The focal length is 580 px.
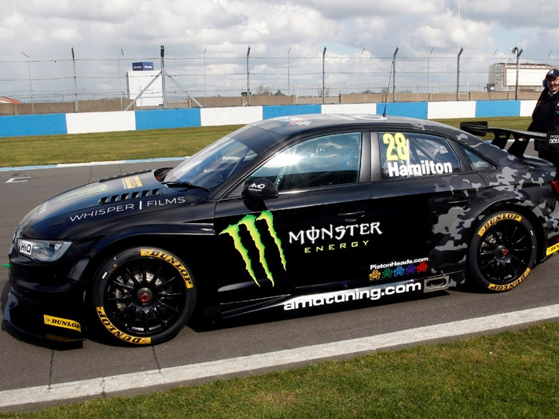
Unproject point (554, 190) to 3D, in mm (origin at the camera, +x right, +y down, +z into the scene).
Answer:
(2470, -169, 5174)

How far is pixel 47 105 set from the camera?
77.1 ft

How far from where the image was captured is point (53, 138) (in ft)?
62.5

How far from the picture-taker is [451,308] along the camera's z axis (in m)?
4.71

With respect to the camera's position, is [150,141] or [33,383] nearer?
[33,383]

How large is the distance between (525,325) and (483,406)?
4.55 ft

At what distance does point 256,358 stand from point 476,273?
2098 millimetres

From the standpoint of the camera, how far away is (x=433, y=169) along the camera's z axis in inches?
187

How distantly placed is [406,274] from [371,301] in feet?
1.17

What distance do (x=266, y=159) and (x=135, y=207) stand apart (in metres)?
1.03

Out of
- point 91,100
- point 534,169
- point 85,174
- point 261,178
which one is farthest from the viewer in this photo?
point 91,100

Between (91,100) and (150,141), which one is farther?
(91,100)

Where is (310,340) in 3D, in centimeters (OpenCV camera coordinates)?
(22, 95, 416)

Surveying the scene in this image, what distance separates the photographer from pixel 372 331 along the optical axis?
4289mm

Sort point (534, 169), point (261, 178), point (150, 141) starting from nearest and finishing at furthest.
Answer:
1. point (261, 178)
2. point (534, 169)
3. point (150, 141)

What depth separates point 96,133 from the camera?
67.9 feet

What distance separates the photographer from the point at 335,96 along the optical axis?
24858 millimetres

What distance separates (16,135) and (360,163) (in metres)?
18.7

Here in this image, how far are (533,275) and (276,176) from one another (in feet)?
9.22

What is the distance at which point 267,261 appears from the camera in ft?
13.8

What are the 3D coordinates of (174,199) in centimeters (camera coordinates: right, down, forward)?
(-77, -7, 422)

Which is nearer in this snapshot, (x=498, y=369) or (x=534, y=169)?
(x=498, y=369)

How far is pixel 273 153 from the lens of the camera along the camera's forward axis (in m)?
4.40
